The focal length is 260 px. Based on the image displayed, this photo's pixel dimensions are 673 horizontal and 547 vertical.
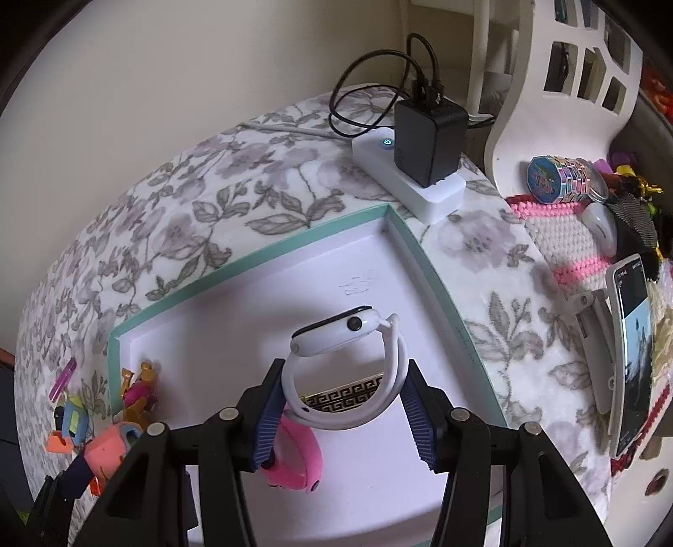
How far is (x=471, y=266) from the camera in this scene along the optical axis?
0.187m

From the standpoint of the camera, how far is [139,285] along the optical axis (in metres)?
0.233

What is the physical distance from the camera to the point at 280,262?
0.653 feet

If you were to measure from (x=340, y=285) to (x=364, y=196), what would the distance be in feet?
0.313

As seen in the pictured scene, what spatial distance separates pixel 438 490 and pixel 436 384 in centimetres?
7.7

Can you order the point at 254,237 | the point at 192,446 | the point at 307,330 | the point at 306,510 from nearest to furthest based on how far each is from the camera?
the point at 192,446 < the point at 307,330 < the point at 306,510 < the point at 254,237

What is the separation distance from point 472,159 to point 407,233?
0.176m

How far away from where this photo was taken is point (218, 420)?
0.072 meters

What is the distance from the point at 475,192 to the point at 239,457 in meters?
0.269

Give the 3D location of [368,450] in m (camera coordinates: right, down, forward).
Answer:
(0.018, 0.100, 0.147)

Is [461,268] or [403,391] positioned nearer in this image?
[403,391]

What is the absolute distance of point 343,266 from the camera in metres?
0.200

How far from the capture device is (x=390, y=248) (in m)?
0.200

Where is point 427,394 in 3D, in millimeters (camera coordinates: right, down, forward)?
(32, 36, 87)

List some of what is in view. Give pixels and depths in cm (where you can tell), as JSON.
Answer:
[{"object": "black adapter", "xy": [425, 143], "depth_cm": 14.9}, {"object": "gold patterned strip", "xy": [349, 396], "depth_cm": 14.3}, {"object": "white smartwatch", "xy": [337, 337], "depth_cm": 9.9}, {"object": "phone", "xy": [631, 354]}, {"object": "tray", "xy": [253, 257], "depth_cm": 18.6}]

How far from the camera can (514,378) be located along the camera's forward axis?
149mm

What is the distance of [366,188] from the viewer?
232 millimetres

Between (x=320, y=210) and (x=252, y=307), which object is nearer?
(x=252, y=307)
